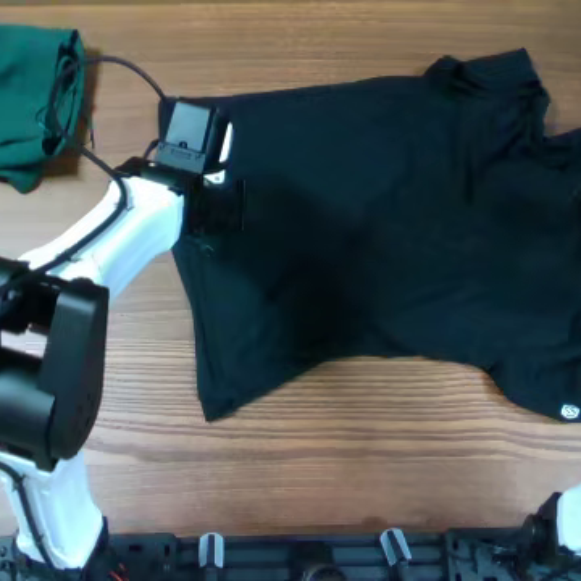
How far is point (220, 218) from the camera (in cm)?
84.4
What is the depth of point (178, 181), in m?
0.654
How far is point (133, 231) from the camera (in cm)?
57.5
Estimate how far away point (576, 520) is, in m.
0.653
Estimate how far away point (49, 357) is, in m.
0.481
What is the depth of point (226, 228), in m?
0.843
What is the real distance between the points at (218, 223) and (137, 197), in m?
0.234
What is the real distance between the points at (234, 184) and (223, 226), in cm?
4.9
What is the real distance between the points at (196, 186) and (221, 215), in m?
0.164
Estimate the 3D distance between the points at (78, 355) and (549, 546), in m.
0.481
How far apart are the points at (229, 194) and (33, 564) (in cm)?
43.0
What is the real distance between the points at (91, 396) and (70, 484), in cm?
12.3
